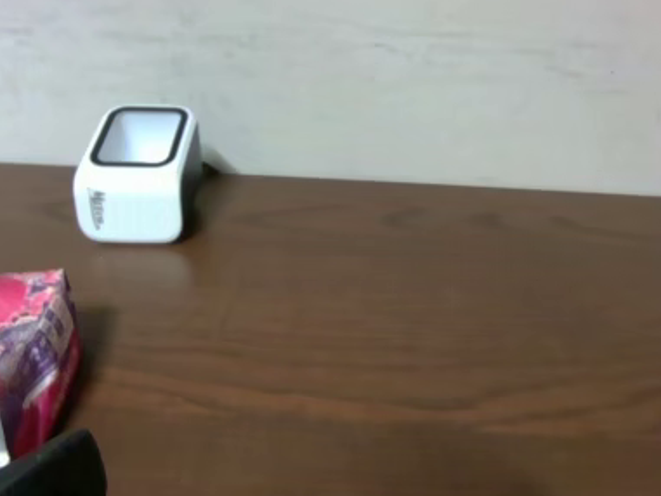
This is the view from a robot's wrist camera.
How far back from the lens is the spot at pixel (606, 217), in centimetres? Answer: Roughly 53.5 centimetres.
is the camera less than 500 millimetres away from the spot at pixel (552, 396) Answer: Yep.
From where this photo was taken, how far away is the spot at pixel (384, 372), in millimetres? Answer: Roughly 350 millimetres.
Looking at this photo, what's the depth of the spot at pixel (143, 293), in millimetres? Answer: Roughly 426 millimetres.
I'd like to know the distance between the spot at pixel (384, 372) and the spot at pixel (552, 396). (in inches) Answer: Roughly 4.1 inches.
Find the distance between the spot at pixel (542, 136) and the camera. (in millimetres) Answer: Roughly 551 millimetres.
